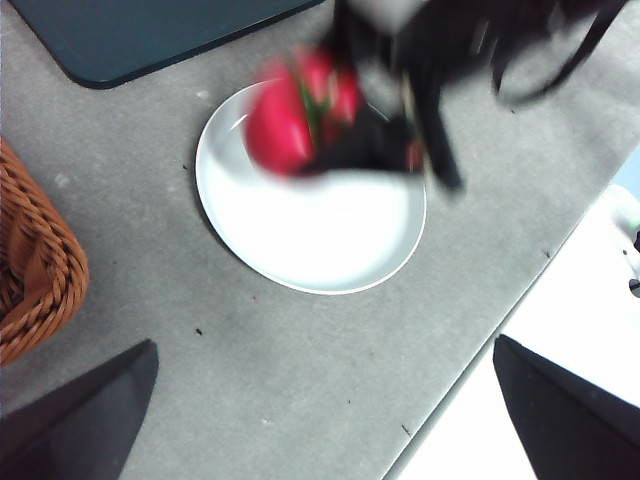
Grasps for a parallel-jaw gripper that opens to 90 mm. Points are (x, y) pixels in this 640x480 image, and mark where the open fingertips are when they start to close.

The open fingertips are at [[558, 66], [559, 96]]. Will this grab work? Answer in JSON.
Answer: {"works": true}

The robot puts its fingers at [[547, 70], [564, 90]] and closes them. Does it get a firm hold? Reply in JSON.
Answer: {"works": true}

